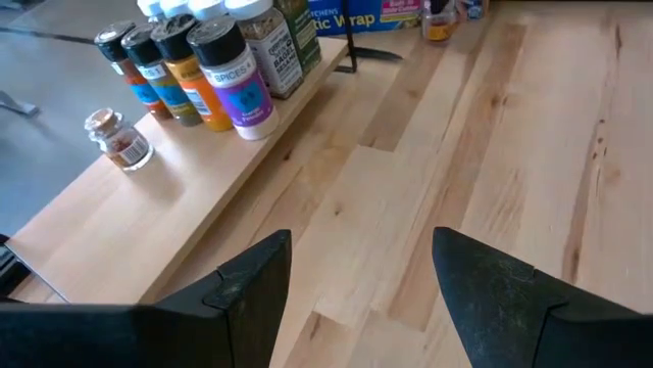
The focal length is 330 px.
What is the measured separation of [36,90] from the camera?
2612mm

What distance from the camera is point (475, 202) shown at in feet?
0.98

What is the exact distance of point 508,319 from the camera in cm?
6.8

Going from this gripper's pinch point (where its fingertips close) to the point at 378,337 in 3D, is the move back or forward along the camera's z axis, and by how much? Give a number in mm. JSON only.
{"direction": "forward", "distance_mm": 139}

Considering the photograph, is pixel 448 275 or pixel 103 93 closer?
pixel 448 275

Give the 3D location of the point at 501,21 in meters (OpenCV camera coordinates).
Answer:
(0.237, -0.227, 0.450)

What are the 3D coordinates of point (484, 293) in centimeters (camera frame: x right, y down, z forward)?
(3.6, 2.5, 7.6)

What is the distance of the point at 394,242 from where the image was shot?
11.50 inches

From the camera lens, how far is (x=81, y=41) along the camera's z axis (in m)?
3.03

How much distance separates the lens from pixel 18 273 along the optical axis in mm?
356

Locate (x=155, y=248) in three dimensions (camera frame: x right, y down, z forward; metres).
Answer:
(-0.152, 0.054, 0.288)

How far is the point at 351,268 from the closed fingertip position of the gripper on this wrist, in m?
0.18

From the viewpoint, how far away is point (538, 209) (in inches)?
11.07

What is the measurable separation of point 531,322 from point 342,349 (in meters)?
0.21

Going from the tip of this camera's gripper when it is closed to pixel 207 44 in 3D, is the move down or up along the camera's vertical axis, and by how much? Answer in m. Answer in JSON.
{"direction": "up", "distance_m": 0.132}

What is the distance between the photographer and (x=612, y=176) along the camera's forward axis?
28.4 cm

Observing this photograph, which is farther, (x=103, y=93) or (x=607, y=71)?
(x=103, y=93)

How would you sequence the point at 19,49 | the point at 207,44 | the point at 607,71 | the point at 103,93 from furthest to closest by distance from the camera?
the point at 19,49, the point at 103,93, the point at 607,71, the point at 207,44

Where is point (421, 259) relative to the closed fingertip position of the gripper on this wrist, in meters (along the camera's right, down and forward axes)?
(0.068, 0.042, 0.168)

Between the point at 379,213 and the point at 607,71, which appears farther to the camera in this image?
the point at 607,71

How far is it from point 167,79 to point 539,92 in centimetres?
39.4

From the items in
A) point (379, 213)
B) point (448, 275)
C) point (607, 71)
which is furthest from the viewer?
point (607, 71)

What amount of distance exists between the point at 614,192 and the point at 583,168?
0.03 metres

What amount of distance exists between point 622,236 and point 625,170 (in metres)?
0.07

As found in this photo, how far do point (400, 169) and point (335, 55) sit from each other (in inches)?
6.86

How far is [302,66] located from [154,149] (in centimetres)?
19.3

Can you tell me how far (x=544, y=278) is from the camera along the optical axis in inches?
2.72
